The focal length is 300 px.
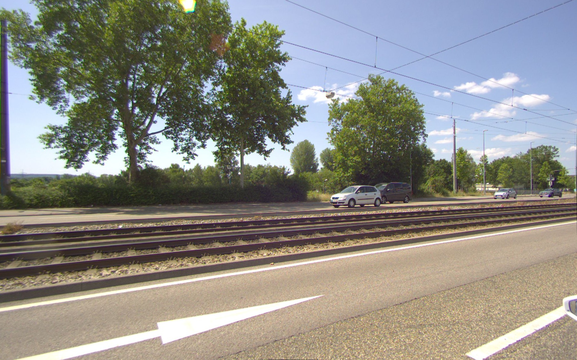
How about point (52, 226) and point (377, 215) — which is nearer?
point (52, 226)

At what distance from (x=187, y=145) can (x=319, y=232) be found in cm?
1993

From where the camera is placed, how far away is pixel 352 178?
41293 millimetres

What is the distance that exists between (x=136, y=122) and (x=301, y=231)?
20.2 m

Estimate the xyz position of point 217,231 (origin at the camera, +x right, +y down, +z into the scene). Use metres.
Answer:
(-2.13, 1.37, 8.65)

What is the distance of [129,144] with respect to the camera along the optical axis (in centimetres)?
2302

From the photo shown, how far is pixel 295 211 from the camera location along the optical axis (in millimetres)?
14467

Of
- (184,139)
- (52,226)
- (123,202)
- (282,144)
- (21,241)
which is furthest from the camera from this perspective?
(282,144)

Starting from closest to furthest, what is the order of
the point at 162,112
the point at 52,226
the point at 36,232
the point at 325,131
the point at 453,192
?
the point at 36,232
the point at 52,226
the point at 162,112
the point at 325,131
the point at 453,192

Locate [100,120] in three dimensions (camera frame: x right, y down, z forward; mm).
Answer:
(-13811, -4287, 21460)

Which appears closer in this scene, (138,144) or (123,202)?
(123,202)

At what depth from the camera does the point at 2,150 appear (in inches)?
723

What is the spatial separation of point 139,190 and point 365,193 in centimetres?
1647

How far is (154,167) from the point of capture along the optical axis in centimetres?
2426

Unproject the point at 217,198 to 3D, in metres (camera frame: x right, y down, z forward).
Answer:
(-6.23, 1.32, 25.12)

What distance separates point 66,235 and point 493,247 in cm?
1141

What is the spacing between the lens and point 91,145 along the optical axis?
2444 centimetres

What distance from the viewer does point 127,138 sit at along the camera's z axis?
23.0 m

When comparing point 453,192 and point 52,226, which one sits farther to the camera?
point 453,192

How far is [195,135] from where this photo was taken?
25.5 metres

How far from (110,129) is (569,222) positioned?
29.4 metres

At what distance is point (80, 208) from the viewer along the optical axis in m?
17.2

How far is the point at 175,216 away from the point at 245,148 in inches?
838
